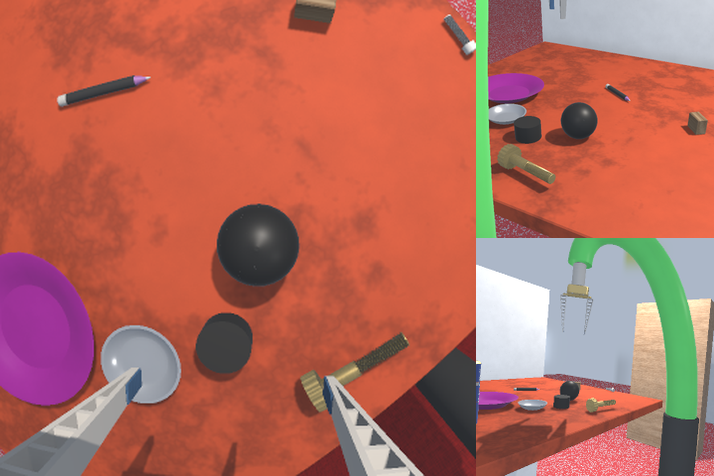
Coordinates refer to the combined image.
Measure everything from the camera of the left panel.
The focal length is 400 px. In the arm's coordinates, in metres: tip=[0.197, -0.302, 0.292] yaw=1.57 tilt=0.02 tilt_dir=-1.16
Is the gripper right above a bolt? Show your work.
Bolt: at (351, 369)
Going straight down, the gripper lands at: (255, 279)
Error right in the image ≈ 0.088 m
Error up in the image ≈ -0.075 m
Image right, in the arm's axes = (cos(yaw), sin(yaw)) = (cos(1.57), sin(1.57)) = (0.001, 1.000)
Image up, in the arm's axes = (-sin(yaw), cos(yaw)) = (-1.000, 0.001)
Move = error right * image right + error up * image up = 0.088 * (0.001, 1.000) + (-0.075) * (-1.000, 0.001) = (0.075, 0.088) m
Goal = tip + move = (0.197, -0.302) + (0.075, 0.088) = (0.272, -0.214) m
Length of the move = sqrt(0.075^2 + 0.088^2) = 0.116 m
Lined up (within 0.02 m)? 0.116 >= 0.02, so no
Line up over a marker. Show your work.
Marker: at (100, 90)
Going straight down, the gripper lands at: (255, 279)
Error right in the image ≈ -0.152 m
Error up in the image ≈ 0.174 m
Image right, in the arm's axes = (cos(yaw), sin(yaw)) = (cos(1.57), sin(1.57)) = (0.001, 1.000)
Image up, in the arm's axes = (-sin(yaw), cos(yaw)) = (-1.000, 0.001)
Move = error right * image right + error up * image up = -0.152 * (0.001, 1.000) + 0.174 * (-1.000, 0.001) = (-0.174, -0.152) m
Goal = tip + move = (0.197, -0.302) + (-0.174, -0.152) = (0.023, -0.454) m
Length of the move = sqrt((-0.174)^2 + (-0.152)^2) = 0.231 m
Lined up to begin with (within 0.02 m)? 0.231 >= 0.02, so no
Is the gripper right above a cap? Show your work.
Cap: at (225, 343)
Going straight down, the gripper lands at: (255, 279)
Error right in the image ≈ -0.023 m
Error up in the image ≈ -0.050 m
Image right, in the arm's axes = (cos(yaw), sin(yaw)) = (cos(1.57), sin(1.57)) = (0.001, 1.000)
Image up, in the arm's axes = (-sin(yaw), cos(yaw)) = (-1.000, 0.001)
Move = error right * image right + error up * image up = -0.023 * (0.001, 1.000) + (-0.050) * (-1.000, 0.001) = (0.050, -0.023) m
Goal = tip + move = (0.197, -0.302) + (0.050, -0.023) = (0.247, -0.325) m
Length of the move = sqrt(0.050^2 + (-0.023)^2) = 0.055 m
Lined up (within 0.02 m)? 0.055 >= 0.02, so no
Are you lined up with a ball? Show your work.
Ball: at (258, 245)
Going straight down, the gripper lands at: (255, 279)
Error right in the image ≈ 0.004 m
Error up in the image ≈ 0.037 m
Image right, in the arm's axes = (cos(yaw), sin(yaw)) = (cos(1.57), sin(1.57)) = (0.001, 1.000)
Image up, in the arm's axes = (-sin(yaw), cos(yaw)) = (-1.000, 0.001)
Move = error right * image right + error up * image up = 0.004 * (0.001, 1.000) + 0.037 * (-1.000, 0.001) = (-0.037, 0.004) m
Goal = tip + move = (0.197, -0.302) + (-0.037, 0.004) = (0.160, -0.298) m
Length of the move = sqrt((-0.037)^2 + 0.004^2) = 0.037 m
Lined up (within 0.02 m)? 0.037 >= 0.02, so no
